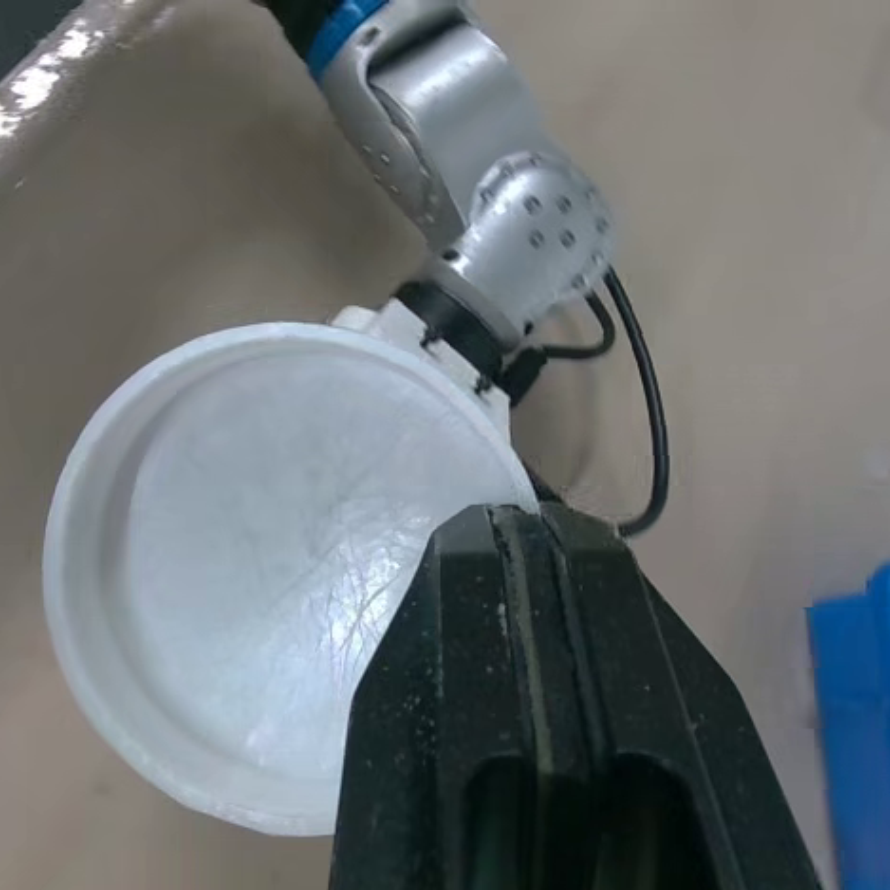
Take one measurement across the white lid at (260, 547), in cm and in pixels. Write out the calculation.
Actual size ≈ 6.5 cm
Edges: (126, 759), (389, 346)
Size in the image = √((389 - 126)² + (759 - 346)²) = 490 px
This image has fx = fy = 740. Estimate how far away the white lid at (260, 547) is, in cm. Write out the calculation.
Depth = focal length · actual size / size in the image = 740 · 6.5 / 490 = 9.8 cm
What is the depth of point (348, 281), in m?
0.291
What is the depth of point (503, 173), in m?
0.240
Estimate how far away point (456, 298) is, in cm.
22.6
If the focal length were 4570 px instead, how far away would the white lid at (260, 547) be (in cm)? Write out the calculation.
Depth = focal length · actual size / size in the image = 4570 · 6.5 / 490 = 60.6 cm
